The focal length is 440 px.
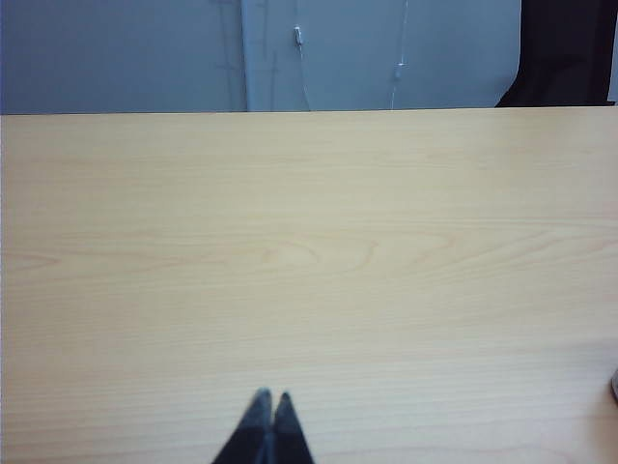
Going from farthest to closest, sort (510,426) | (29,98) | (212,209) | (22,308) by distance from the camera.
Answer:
1. (29,98)
2. (212,209)
3. (22,308)
4. (510,426)

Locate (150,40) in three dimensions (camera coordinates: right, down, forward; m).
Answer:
(-0.642, -0.742, 1.694)

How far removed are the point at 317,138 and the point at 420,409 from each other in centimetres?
42.7

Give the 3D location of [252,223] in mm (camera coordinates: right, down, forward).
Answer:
(-62, -9, 421)

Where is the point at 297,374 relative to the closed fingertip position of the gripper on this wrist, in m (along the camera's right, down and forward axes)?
(-0.003, 0.050, 0.178)

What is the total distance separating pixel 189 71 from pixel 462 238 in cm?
165.2

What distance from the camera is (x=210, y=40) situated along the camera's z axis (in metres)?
1.721

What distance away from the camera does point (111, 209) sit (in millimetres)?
440

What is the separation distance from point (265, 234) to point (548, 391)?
0.826 ft

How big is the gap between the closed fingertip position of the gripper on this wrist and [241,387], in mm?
182

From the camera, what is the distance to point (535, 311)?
1.061 ft

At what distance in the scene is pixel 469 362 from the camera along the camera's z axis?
0.284 meters

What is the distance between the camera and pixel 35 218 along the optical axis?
16.61 inches

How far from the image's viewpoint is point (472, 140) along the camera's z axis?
0.609m

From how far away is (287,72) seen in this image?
1.822 m

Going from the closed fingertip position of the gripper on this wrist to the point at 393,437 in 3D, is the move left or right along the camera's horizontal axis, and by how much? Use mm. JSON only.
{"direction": "right", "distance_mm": 51}

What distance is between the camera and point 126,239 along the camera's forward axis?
39.5 cm

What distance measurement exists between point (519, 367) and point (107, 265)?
31.8 centimetres

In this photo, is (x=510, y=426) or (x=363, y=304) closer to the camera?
(x=510, y=426)

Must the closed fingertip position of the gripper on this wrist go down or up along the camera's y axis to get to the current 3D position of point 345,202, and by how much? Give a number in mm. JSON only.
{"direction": "up", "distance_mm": 70}

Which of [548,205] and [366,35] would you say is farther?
[366,35]

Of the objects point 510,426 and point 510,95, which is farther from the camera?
point 510,95

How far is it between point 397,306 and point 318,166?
0.825 ft

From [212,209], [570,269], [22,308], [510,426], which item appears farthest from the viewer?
[212,209]

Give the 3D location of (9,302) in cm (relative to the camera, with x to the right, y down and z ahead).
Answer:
(-22.8, 5.1, 32.5)

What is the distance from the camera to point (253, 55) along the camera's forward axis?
177.3cm

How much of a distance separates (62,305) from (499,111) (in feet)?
2.224
